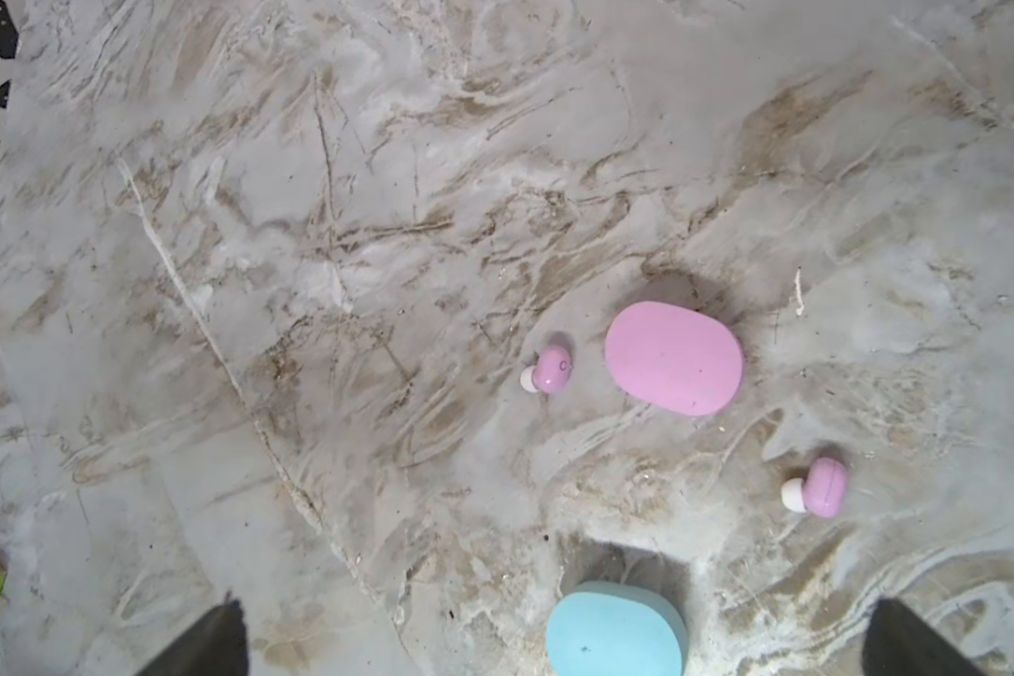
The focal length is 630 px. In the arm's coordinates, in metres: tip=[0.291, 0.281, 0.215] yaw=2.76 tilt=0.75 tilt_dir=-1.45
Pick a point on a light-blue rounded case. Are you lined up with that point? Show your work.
Light-blue rounded case: pixel (615, 636)
Spot straight below the gripper: (731, 476)
Error right in the image ≈ -0.047 m
Error up in the image ≈ -0.059 m
Image right, in the arm's axes = (cos(yaw), sin(yaw)) = (cos(2.76), sin(2.76)) = (-0.928, 0.372)
Image up, in the arm's axes = (-sin(yaw), cos(yaw)) = (-0.372, -0.928)
Move = error right · image right + error up · image up = -0.047 · (-0.928, 0.372) + (-0.059) · (-0.372, -0.928) = (0.066, 0.037) m
Goal = tip + move = (0.291, 0.281) + (0.066, 0.037) = (0.357, 0.318) m
Distance to move = √(0.066² + 0.037²) = 0.076 m
Lined up (within 0.02 m)? 0.076 ≥ 0.02, so no
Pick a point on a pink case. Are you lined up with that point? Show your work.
Pink case: pixel (672, 351)
Spot straight below the gripper: (731, 476)
Error right in the image ≈ -0.018 m
Error up in the image ≈ 0.050 m
Image right, in the arm's axes = (cos(yaw), sin(yaw)) = (cos(2.76), sin(2.76)) = (-0.928, 0.372)
Image up, in the arm's axes = (-sin(yaw), cos(yaw)) = (-0.372, -0.928)
Move = error right · image right + error up · image up = -0.018 · (-0.928, 0.372) + 0.050 · (-0.372, -0.928) = (-0.002, -0.053) m
Goal = tip + move = (0.291, 0.281) + (-0.002, -0.053) = (0.289, 0.228) m
Distance to move = √((-0.002)² + (-0.053)²) = 0.053 m
Lined up (within 0.02 m)? 0.053 ≥ 0.02, so no
